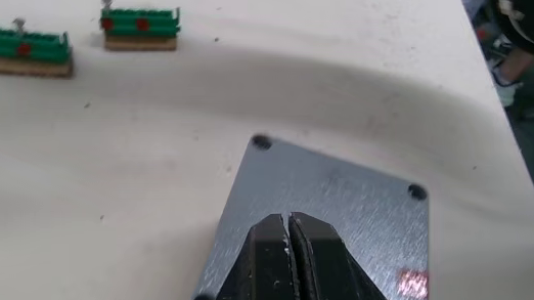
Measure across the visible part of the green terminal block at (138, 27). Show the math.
Real span ≈ 4.6 cm
Endpoints: (99, 21), (177, 33)
Span in pixels = sqrt((177 - 99)^2 + (33 - 21)^2) = 79 px
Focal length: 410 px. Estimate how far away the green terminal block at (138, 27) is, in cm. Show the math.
Depth = focal length * real span / span in pixels = 410 * 4.6 / 79 = 23.9 cm
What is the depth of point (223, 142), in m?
0.214
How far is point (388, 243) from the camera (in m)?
0.139
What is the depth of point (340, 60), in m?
0.275
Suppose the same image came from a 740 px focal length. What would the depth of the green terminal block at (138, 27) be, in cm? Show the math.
Depth = focal length * real span / span in pixels = 740 * 4.6 / 79 = 43.1 cm
